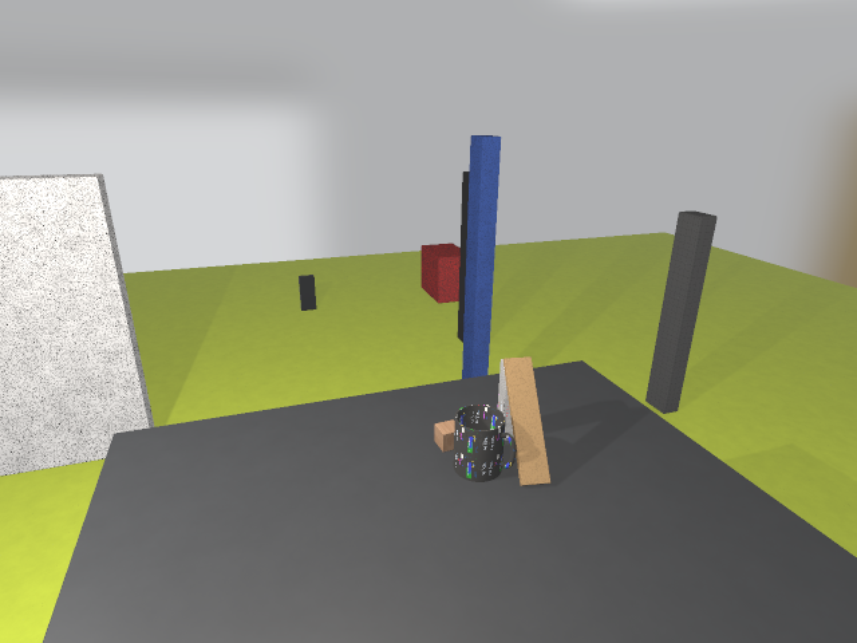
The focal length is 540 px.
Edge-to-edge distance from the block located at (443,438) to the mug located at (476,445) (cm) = 2.0
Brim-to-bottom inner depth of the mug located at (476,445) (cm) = 10.3
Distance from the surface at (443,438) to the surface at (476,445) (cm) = 11.4
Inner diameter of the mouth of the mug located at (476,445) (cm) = 8.6
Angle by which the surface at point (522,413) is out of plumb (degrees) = 42
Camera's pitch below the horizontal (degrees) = 22
